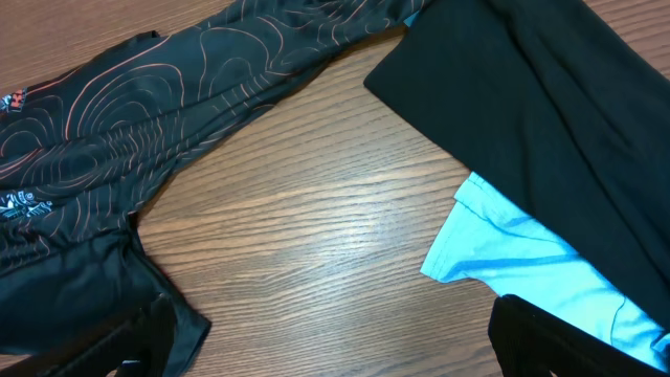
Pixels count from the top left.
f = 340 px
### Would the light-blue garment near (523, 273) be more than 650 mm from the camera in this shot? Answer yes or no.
no

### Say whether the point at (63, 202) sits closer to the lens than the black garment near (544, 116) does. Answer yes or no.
no

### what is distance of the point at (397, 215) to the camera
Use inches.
Close to 12.1 in.

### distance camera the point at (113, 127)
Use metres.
Depth: 0.372 m.

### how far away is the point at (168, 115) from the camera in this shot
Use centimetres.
36.4 cm or so.

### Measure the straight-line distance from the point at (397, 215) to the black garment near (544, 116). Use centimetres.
Around 15.1 cm.

